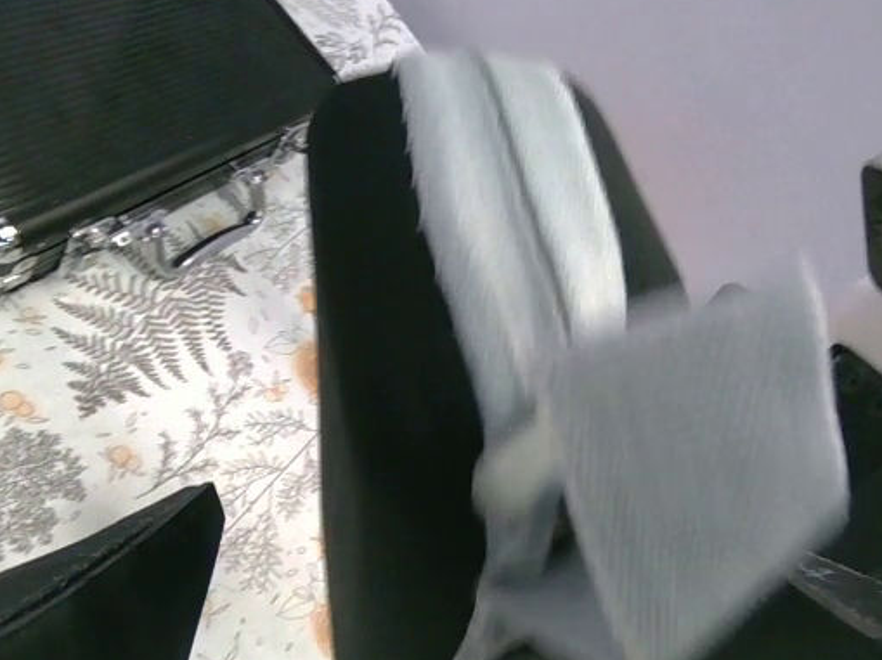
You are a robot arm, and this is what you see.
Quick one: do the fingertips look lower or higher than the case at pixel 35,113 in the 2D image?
lower
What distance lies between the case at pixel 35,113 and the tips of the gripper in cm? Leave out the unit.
34.7
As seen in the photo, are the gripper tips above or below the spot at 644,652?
above
